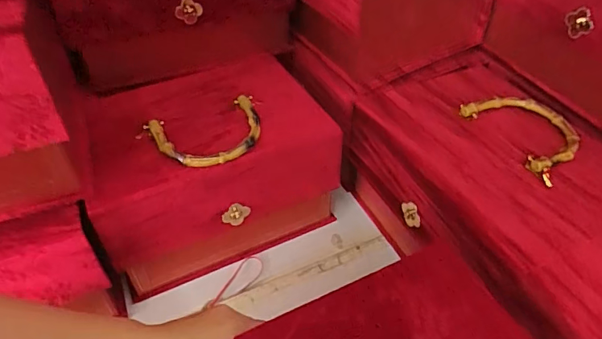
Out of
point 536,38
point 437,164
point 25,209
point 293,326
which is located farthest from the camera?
point 536,38

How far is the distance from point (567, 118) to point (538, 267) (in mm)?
226

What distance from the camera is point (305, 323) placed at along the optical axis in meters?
0.37

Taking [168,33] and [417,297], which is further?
[168,33]

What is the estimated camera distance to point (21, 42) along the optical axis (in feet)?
1.11

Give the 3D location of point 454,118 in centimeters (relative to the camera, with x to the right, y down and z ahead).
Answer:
(19.4, -6.5, 56.5)

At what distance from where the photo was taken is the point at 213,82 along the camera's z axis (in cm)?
63.9

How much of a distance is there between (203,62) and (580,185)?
501 millimetres

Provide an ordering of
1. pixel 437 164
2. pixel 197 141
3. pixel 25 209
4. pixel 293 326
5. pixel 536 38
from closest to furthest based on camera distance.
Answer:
pixel 293 326, pixel 25 209, pixel 437 164, pixel 197 141, pixel 536 38

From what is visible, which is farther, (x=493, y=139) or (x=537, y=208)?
(x=493, y=139)

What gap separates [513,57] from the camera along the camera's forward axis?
2.162ft

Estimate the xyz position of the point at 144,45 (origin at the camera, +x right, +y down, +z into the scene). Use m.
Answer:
(-0.214, -0.169, 0.610)

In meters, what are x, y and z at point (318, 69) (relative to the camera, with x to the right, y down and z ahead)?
(0.026, -0.149, 0.669)

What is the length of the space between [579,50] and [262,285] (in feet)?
1.58

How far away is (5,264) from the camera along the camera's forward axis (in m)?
0.43

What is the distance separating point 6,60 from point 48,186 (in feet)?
0.44

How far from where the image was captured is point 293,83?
24.85 inches

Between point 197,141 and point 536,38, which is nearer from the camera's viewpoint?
point 197,141

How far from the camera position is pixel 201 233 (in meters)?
0.55

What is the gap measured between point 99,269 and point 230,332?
196mm

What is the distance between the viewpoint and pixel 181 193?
0.50m

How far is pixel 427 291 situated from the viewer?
395mm

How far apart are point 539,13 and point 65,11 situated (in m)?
0.59
